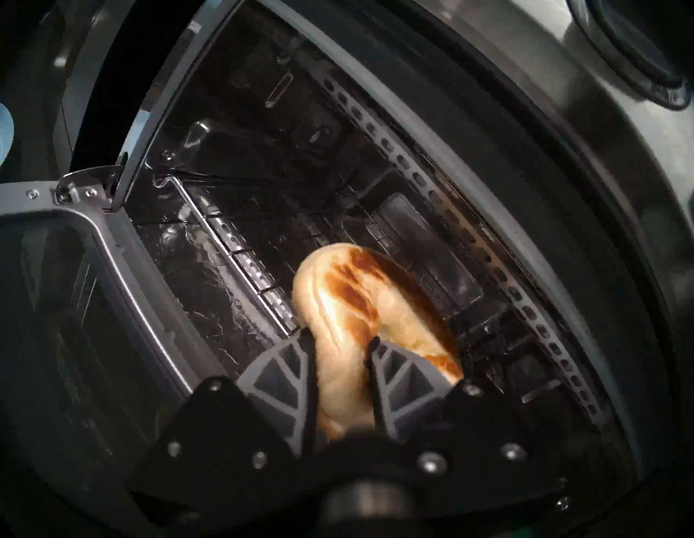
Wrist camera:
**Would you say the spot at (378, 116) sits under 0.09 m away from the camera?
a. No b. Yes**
a

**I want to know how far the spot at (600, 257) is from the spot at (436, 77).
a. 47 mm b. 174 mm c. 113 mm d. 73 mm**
d

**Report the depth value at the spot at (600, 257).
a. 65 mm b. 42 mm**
a

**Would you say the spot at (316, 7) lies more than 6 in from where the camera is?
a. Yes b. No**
b

